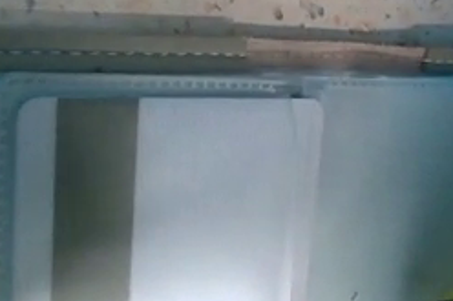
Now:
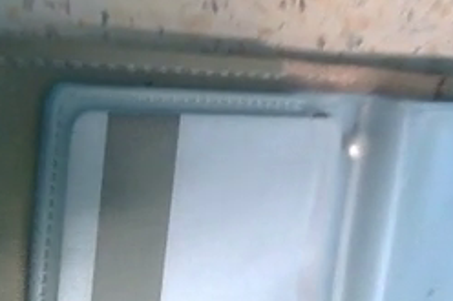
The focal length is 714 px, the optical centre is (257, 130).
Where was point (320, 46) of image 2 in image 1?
[278, 19]
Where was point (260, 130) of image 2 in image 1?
[210, 113]
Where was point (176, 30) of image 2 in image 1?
[112, 12]
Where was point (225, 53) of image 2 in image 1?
[171, 34]
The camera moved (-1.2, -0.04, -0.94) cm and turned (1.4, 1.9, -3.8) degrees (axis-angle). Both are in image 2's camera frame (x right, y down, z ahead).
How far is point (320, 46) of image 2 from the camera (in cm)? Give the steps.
In image 1: (278, 19)
Lens distortion: small
Corrected for the turn = (278, 19) rotated by (-1.4, -1.9, 3.8) degrees = (261, 38)
Disparity in x = 261 − 320 = -59 px
Pixels from centre = 261 − 257 = 4 px
Depth = (focal length × move right − pixels from centre × move ahead) / disparity = (714 × (-1.2) − 4 × (-0.94)) / (-59) = (-856.8 − (-3.76)) / (-59) = -853.04 / (-59) = 14.5 cm
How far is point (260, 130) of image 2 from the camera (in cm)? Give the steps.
In image 1: (210, 113)
Lens distortion: small
Corrected for the turn = (210, 113) rotated by (-1.4, -1.9, 3.8) degrees = (187, 127)
Disparity in x = 187 − 260 = -73 px
Pixels from centre = 187 − 257 = -70 px
Depth = (focal length × move right − pixels from centre × move ahead) / disparity = (714 × (-1.2) − (-70) × (-0.94)) / (-73) = (-856.8 − 65.8) / (-73) = -922.6 / (-73) = 12.6 cm
